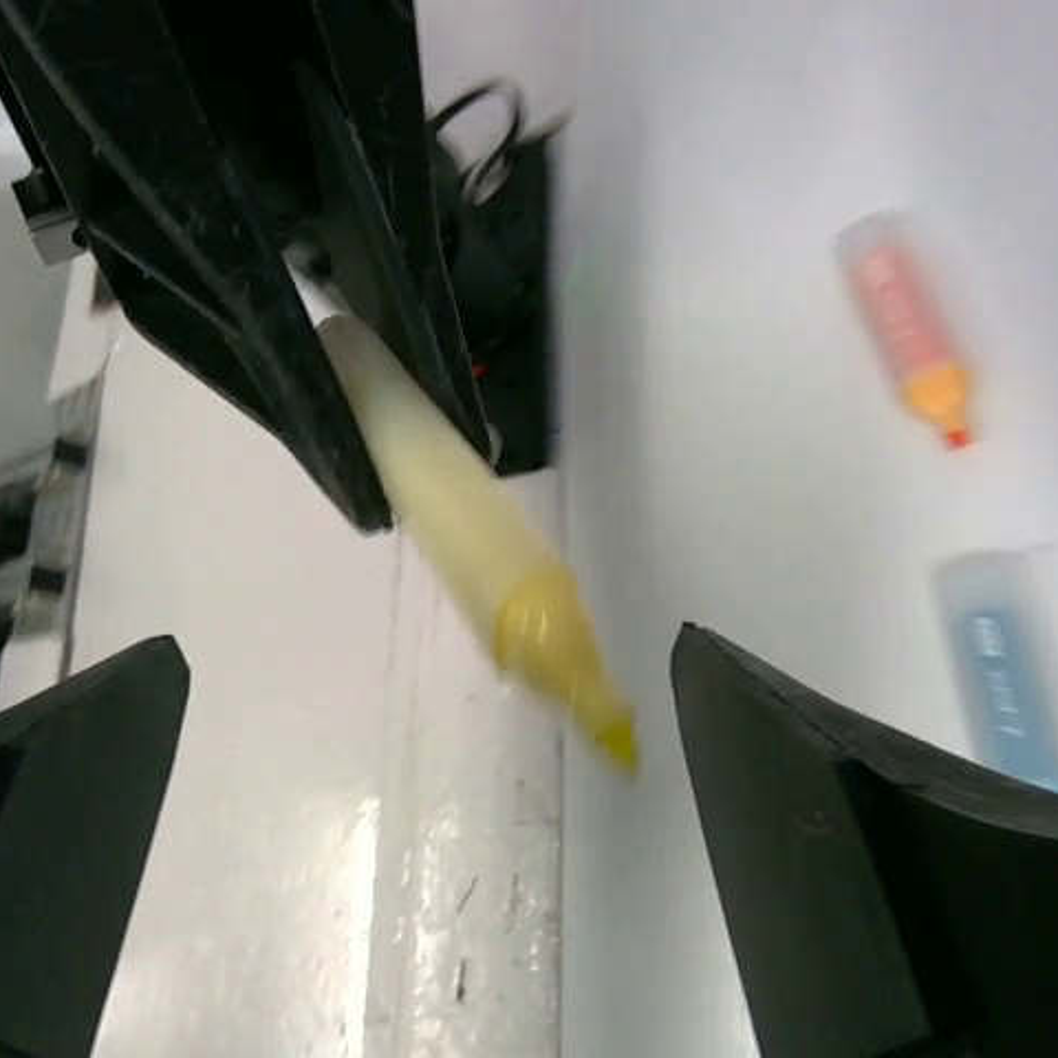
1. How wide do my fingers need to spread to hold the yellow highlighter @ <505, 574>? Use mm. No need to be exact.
16 mm
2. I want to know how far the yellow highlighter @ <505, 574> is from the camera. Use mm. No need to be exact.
124 mm
